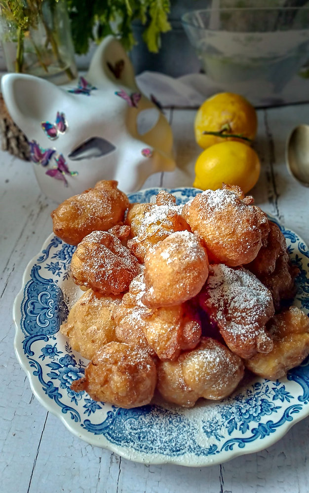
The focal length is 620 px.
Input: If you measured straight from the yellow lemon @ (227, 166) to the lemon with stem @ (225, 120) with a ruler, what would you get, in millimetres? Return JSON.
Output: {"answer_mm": 87}
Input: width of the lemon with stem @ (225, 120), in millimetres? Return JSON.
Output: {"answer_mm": 71}
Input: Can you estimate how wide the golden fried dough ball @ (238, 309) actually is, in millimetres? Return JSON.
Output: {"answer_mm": 48}
